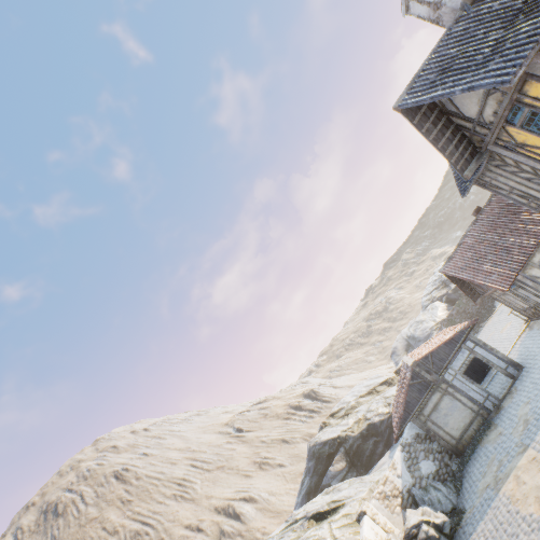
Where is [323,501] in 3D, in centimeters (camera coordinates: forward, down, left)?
(2104, 1365, -326)

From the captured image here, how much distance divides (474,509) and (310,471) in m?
19.6

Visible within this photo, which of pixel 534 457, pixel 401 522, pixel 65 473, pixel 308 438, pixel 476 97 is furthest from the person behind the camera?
pixel 65 473

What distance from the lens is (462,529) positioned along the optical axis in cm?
1401

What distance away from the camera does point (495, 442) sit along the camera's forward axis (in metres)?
16.0

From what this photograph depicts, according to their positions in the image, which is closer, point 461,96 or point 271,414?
point 461,96

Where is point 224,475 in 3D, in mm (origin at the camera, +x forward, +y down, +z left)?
(54291, 31126, 6726)

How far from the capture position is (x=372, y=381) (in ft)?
124

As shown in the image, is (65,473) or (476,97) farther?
(65,473)

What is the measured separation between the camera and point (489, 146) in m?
11.7

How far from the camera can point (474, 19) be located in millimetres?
10305

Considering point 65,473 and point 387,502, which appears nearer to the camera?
point 387,502

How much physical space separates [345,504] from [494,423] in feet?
27.9

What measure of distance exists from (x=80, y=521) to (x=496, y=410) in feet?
219

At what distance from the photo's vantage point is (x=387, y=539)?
14.4 metres

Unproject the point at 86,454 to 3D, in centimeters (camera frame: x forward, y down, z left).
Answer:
(8029, 4082, 4065)

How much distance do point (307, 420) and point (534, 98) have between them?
57.5 meters

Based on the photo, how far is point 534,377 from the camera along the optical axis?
16233 millimetres

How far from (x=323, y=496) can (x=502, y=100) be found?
23170 mm

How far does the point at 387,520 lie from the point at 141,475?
58737mm

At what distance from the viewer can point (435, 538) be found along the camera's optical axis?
45.6ft

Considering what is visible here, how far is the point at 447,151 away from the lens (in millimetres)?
11841

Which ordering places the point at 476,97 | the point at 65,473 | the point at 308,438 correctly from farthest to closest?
the point at 65,473 > the point at 308,438 > the point at 476,97
